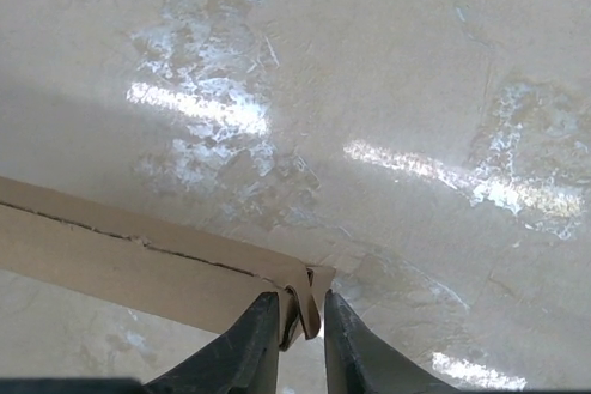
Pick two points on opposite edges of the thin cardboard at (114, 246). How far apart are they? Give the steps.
True size ≈ 3.5 cm
Edges: (100, 297), (124, 211)
Size in pixels = √((124 − 100)² + (297 − 211)²) = 89 px
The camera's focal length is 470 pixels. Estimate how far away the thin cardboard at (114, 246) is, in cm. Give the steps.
Distance = focal length × true size / size in pixels = 470 × 3.5 / 89 = 18.5 cm
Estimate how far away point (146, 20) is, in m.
0.30
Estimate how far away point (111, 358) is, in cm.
32.2
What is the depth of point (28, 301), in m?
0.33
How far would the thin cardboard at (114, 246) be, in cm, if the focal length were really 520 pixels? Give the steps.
Distance = focal length × true size / size in pixels = 520 × 3.5 / 89 = 20.4 cm
